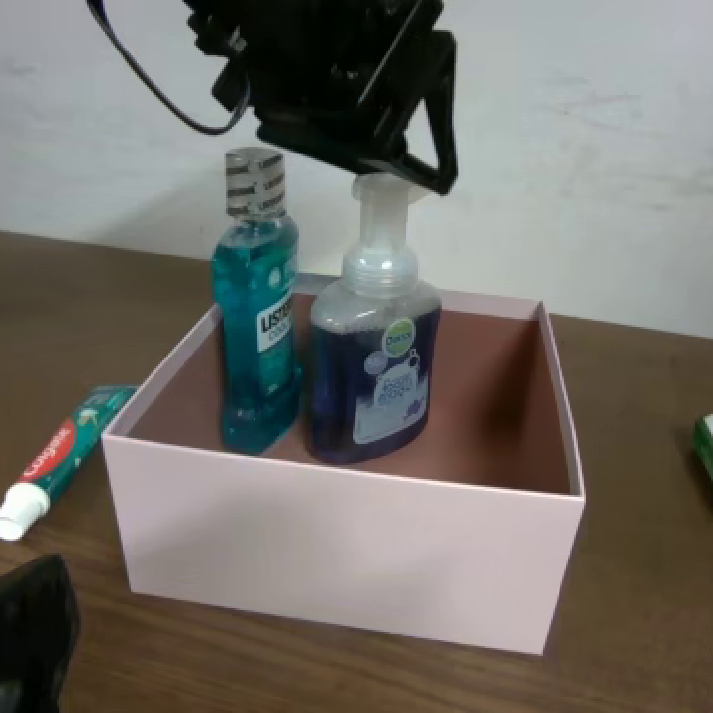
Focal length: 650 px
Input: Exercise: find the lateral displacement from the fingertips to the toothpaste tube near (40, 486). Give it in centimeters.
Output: The side offset from the fingertips to the toothpaste tube near (40, 486) works out to 18.1 cm to the left.
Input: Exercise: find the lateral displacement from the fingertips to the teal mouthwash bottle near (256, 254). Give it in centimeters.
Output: The side offset from the fingertips to the teal mouthwash bottle near (256, 254) works out to 6.8 cm to the left.
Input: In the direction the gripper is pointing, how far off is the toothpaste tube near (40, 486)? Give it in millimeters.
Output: Along the gripper's pointing direction, the toothpaste tube near (40, 486) lies ahead of the fingertips by 203 mm.
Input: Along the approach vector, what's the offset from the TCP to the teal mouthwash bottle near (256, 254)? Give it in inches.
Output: Counting only the direction the gripper points, the teal mouthwash bottle near (256, 254) is ahead of the jaw tips by 9.9 in.
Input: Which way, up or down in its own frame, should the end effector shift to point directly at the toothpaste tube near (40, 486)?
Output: In the tool frame, pointing straight at the toothpaste tube near (40, 486) requires the gripper to move down.
